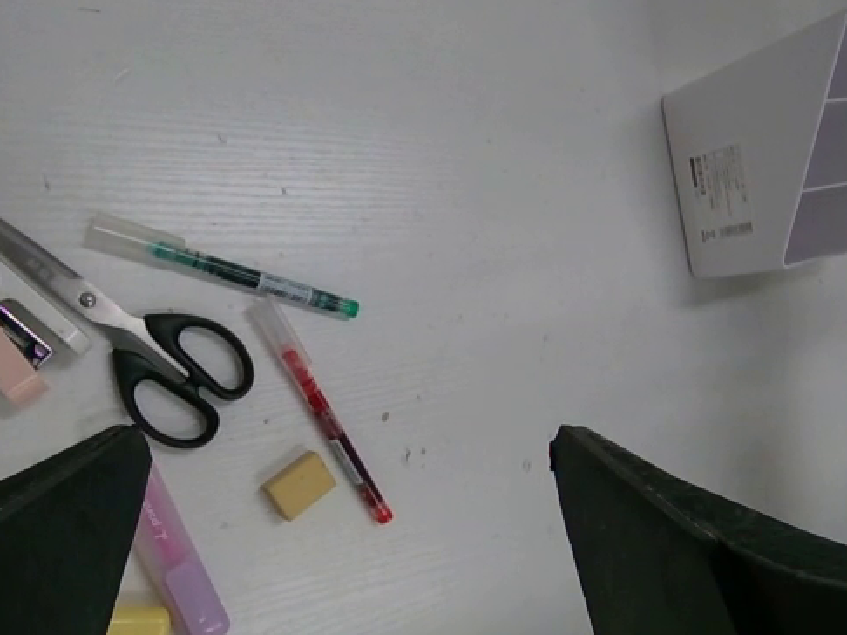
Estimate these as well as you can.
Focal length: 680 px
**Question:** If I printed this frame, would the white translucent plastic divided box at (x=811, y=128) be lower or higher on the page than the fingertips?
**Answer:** In the frame, the white translucent plastic divided box at (x=811, y=128) appears higher than the fingertips.

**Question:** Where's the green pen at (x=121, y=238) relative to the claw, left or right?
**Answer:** Confirmed: left.

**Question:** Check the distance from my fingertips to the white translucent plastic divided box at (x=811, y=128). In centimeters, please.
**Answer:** Approximately 41.9 centimeters.

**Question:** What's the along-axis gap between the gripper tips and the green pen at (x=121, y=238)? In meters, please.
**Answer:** About 0.168 meters.

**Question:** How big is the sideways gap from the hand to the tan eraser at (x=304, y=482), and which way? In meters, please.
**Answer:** 0.031 meters left or so.

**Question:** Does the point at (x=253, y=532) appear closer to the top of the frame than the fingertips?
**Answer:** No.

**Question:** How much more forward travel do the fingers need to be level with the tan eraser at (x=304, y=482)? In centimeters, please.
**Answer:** About 9.5 centimeters.

